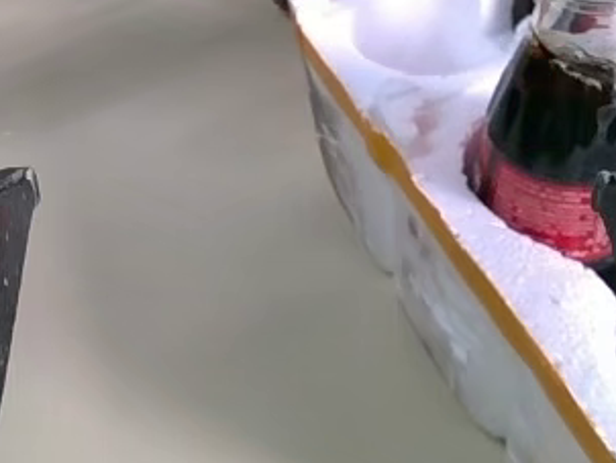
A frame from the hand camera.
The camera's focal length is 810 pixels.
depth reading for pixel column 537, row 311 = 9 inches.
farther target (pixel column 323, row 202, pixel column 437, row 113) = Pixel column 323, row 202.
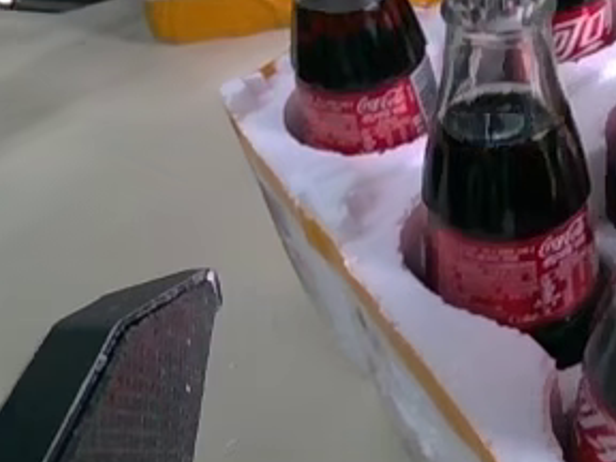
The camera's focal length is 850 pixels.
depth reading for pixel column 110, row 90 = 22 inches.
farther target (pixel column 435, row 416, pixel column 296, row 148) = Pixel column 296, row 148.
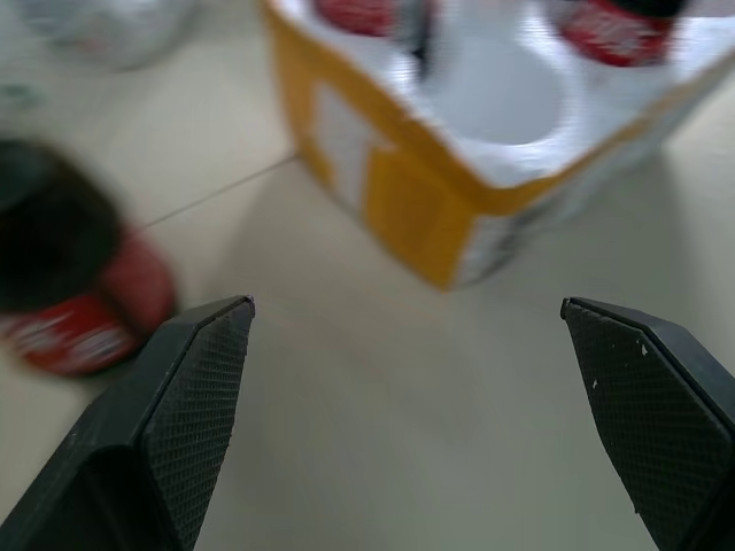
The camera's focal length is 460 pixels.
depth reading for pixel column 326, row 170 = 10 inches.
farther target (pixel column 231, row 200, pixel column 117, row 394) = Pixel column 231, row 200.
